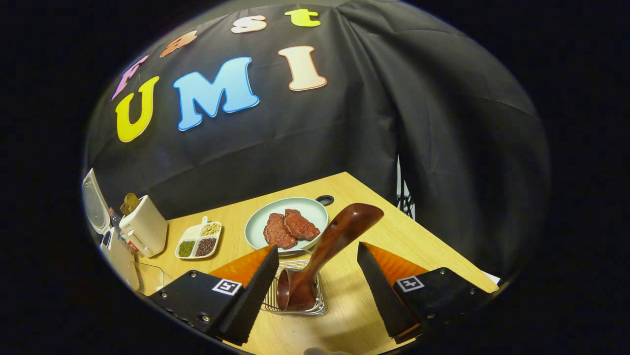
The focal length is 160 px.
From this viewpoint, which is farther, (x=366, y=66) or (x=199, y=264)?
(x=366, y=66)

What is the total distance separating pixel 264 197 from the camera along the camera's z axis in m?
0.503

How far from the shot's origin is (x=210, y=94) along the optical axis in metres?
0.426

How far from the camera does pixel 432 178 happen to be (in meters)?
0.509

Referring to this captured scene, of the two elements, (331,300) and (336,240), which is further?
(331,300)

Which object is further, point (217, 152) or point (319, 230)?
point (217, 152)

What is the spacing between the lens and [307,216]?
360 millimetres

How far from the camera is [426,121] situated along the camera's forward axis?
46.4cm

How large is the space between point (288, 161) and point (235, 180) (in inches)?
9.04

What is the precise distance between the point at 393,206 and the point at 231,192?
574 millimetres

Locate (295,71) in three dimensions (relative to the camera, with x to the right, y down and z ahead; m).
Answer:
(-0.092, -0.515, 0.510)

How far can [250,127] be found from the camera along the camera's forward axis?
0.535m

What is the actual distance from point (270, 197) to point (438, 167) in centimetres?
62.8

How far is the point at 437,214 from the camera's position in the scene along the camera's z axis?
1.709 ft

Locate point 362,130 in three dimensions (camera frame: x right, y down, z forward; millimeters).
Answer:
(191, -240, 624)

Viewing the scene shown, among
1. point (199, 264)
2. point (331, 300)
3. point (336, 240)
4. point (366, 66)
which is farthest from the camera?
point (366, 66)

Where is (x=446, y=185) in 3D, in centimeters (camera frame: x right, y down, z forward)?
(50.4, 1.8, 46.8)

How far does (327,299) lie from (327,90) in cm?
74.0

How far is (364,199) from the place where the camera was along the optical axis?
0.407 meters

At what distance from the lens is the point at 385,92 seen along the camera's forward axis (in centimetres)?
55.0

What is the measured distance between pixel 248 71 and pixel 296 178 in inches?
22.06

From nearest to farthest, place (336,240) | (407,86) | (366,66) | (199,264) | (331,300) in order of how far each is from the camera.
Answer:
1. (336,240)
2. (331,300)
3. (199,264)
4. (407,86)
5. (366,66)

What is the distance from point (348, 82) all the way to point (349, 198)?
0.562m
